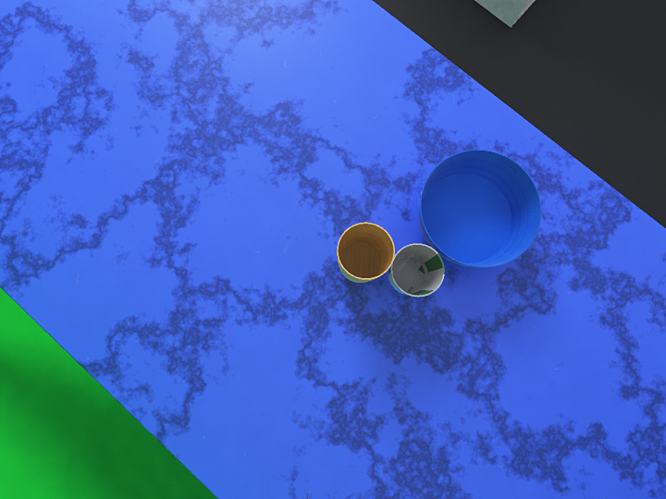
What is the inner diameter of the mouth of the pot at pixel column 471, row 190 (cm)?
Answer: 12.6
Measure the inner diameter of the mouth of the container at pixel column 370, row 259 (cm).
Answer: 5.3
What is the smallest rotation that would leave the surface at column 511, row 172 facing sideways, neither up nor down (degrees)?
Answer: 8
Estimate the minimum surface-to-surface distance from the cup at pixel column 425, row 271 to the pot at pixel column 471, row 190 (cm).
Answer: 0.6
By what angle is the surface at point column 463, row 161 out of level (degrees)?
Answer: 80
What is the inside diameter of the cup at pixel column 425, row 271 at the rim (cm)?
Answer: 5.2
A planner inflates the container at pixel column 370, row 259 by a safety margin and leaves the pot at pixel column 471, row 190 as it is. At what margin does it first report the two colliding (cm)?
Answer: 4.4
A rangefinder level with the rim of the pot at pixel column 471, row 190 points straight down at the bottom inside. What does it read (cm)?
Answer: 5.0
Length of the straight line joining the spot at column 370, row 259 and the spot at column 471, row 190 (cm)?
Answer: 14.6
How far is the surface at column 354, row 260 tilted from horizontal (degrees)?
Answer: 0
